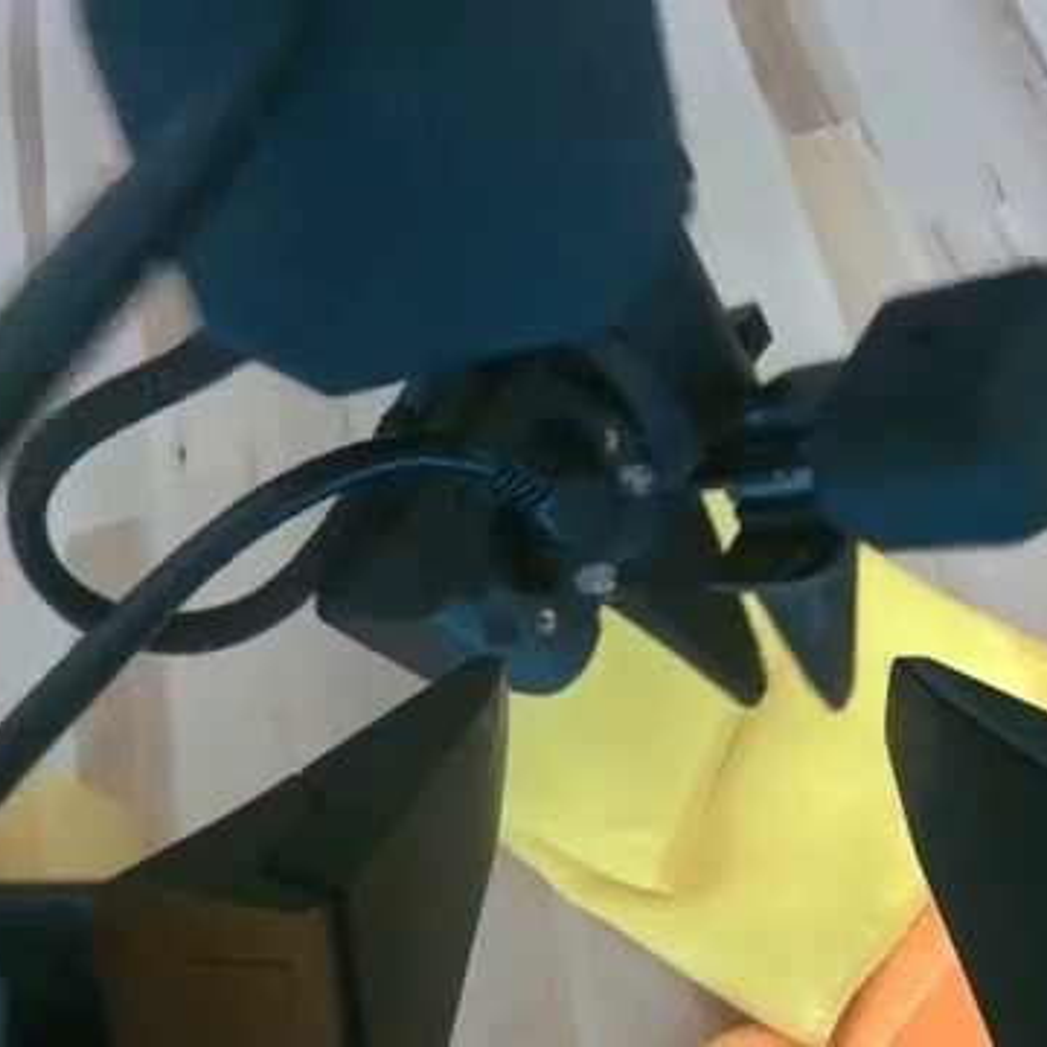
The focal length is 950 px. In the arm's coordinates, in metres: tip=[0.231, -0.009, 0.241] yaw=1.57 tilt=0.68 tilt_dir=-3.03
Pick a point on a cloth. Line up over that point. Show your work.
Cloth: pixel (699, 815)
Spot straight below the gripper: (698, 795)
Gap right in the picture ~ 0.000 m
Gap up in the picture ~ -0.007 m
Picture right, in the arm's axes = (cos(yaw), sin(yaw)) = (cos(1.57), sin(1.57)) = (0.001, 1.000)
Picture up, in the arm's axes = (-sin(yaw), cos(yaw)) = (-1.000, 0.001)
Move = gap right * picture right + gap up * picture up = 0.000 * (0.001, 1.000) + (-0.007) * (-1.000, 0.001) = (0.007, 0.000) m
New position = tip + move = (0.231, -0.009) + (0.007, 0.000) = (0.238, -0.009) m
Length of the move = sqrt(0.007**2 + 0.000**2) = 0.007 m
Lined up before the move (within 0.02 m)? 0.007 < 0.02, so yes
